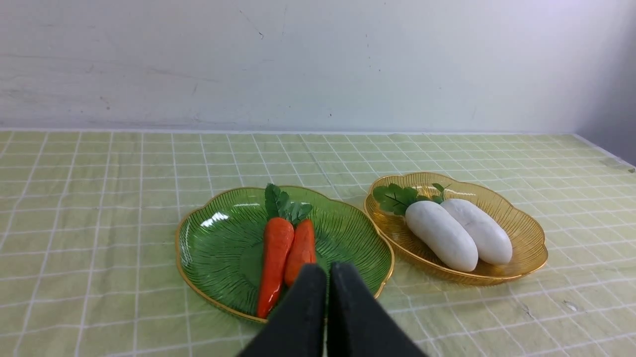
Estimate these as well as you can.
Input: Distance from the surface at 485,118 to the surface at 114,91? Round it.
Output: 78 centimetres
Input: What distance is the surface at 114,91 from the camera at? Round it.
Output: 77 centimetres
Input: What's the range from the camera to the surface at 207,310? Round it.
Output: 46 centimetres
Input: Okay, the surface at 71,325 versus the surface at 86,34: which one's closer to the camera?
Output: the surface at 71,325
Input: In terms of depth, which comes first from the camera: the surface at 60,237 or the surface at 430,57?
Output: the surface at 60,237
